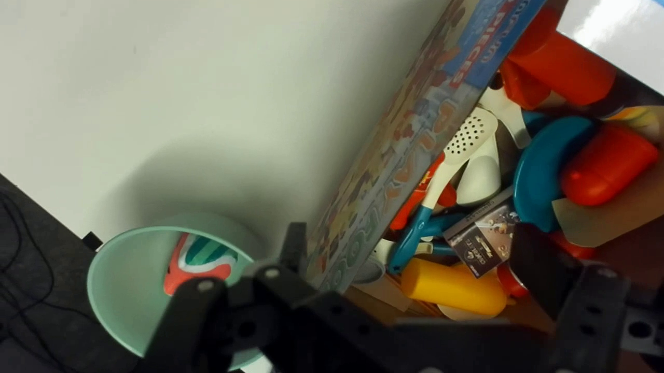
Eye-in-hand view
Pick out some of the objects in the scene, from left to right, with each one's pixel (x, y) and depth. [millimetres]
light green bowl: [126, 293], 357 mm
yellow plastic bottle: [423, 280], 333 mm
toy box: [471, 39], 194 mm
white slotted spoon: [480, 126], 302 mm
blue plastic plate: [536, 183], 316 mm
red plastic cup: [581, 76], 266 mm
red plastic cup: [615, 156], 286 mm

